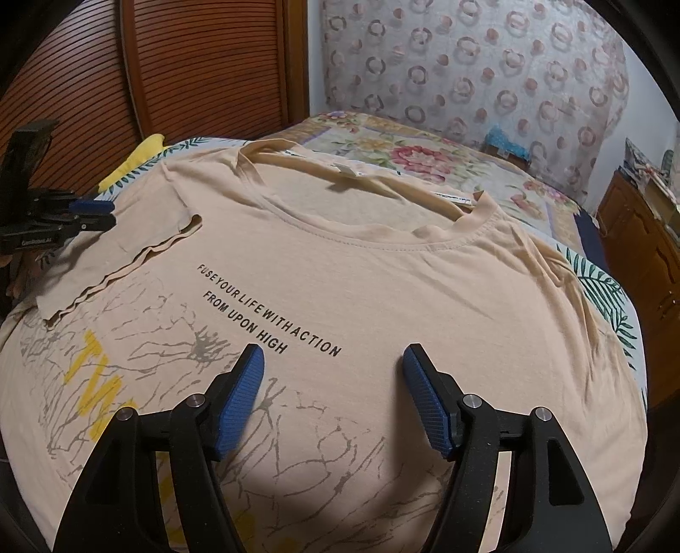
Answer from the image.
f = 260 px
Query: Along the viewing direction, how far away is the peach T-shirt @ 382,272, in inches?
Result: Depth: 6.1 inches.
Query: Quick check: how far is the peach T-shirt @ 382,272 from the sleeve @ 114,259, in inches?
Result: Roughly 8.6 inches.
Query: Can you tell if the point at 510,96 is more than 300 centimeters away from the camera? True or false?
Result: false
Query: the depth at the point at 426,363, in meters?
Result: Close to 0.099 meters.
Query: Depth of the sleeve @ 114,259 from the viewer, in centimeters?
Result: The sleeve @ 114,259 sits about 16.5 centimeters away.
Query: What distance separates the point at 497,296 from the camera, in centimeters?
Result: About 14.2 centimeters.
